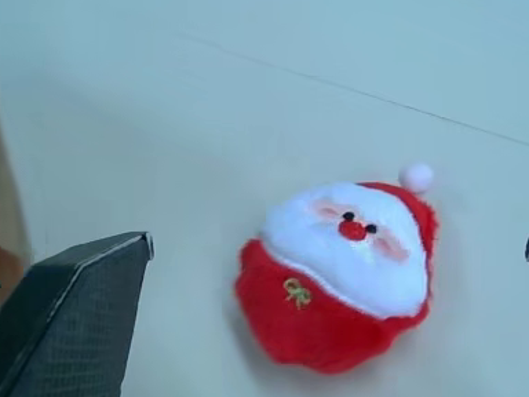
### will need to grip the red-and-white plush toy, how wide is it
0.069 m

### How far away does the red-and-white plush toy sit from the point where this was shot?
0.180 m

